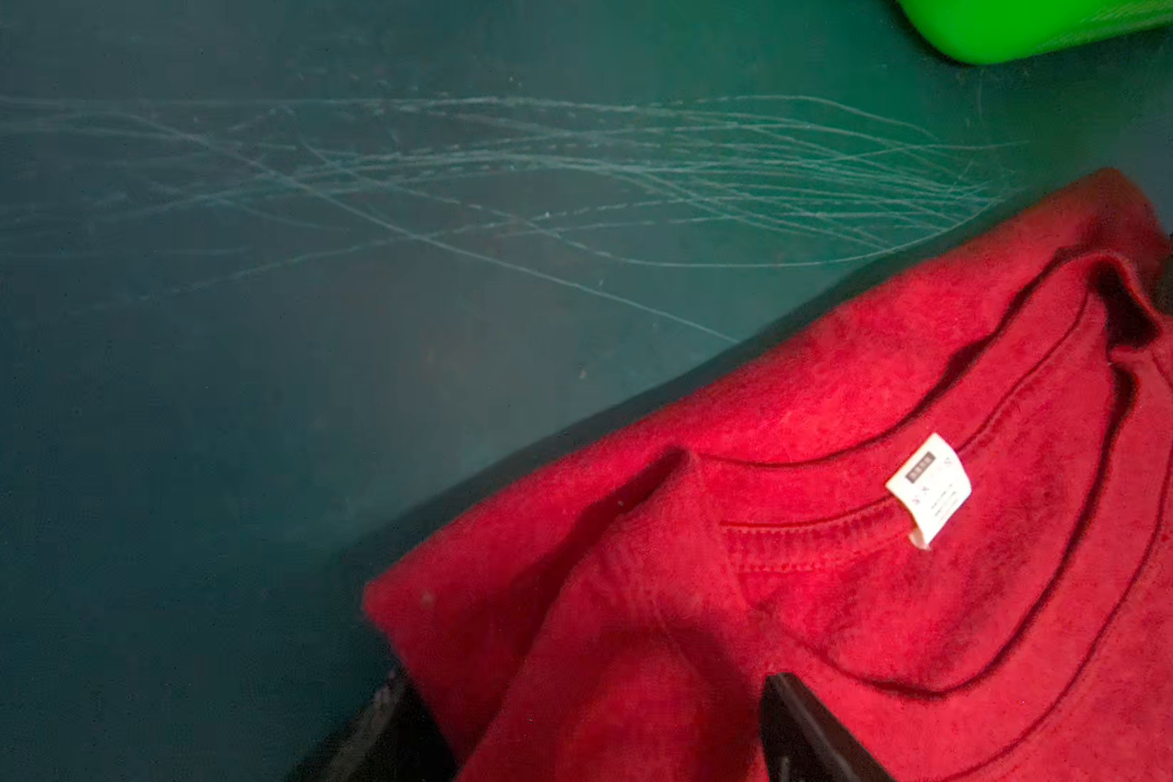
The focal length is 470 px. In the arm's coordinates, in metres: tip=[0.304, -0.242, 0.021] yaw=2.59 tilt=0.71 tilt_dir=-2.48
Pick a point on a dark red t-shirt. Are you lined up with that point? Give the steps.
Dark red t-shirt: at (1049, 658)
Going straight down, the gripper lands at: (594, 670)
Error right in the picture ~ 0.134 m
Error up in the picture ~ -0.010 m (measured in the arm's xy plane; from this camera angle, the point appears above the landing spot)
Picture right, in the arm's axes = (cos(yaw), sin(yaw)) = (cos(2.59), sin(2.59)) = (-0.852, 0.524)
Picture up, in the arm's axes = (-sin(yaw), cos(yaw)) = (-0.524, -0.852)
Move = error right * picture right + error up * picture up = 0.134 * (-0.852, 0.524) + (-0.010) * (-0.524, -0.852) = (-0.109, 0.079) m
Goal = tip + move = (0.304, -0.242) + (-0.109, 0.079) = (0.195, -0.163) m
Distance to move = sqrt((-0.109)**2 + 0.079**2) = 0.135 m
Lined up (within 0.02 m)? 0.135 >= 0.02, so no
